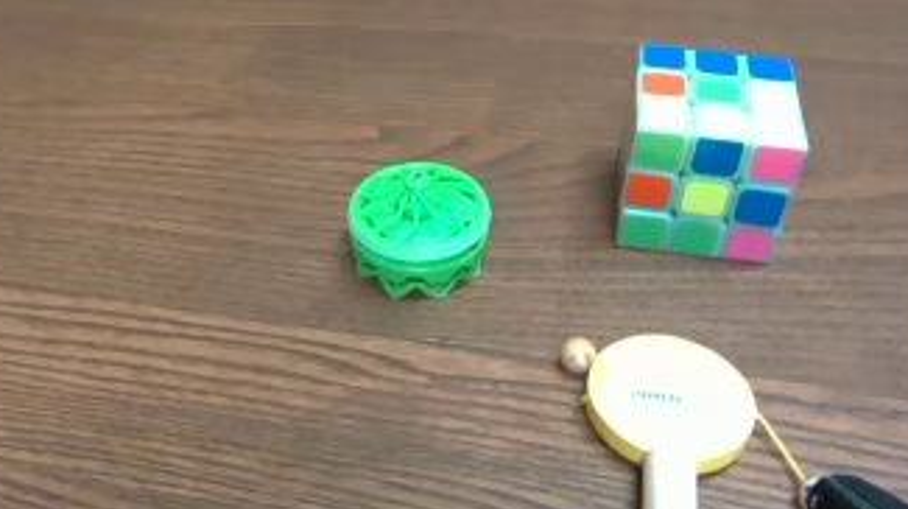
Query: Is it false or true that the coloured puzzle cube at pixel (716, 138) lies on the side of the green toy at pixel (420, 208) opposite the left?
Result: true
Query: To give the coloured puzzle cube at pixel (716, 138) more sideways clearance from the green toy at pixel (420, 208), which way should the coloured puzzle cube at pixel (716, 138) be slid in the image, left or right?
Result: right
